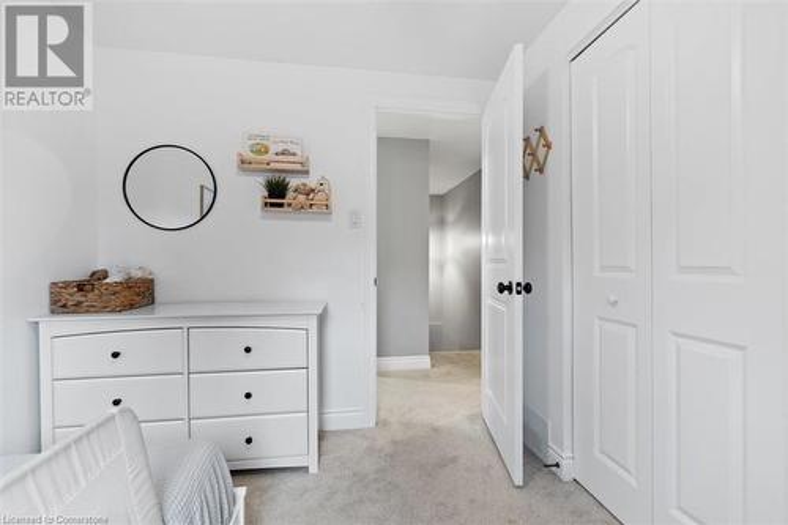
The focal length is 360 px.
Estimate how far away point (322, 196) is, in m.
2.201
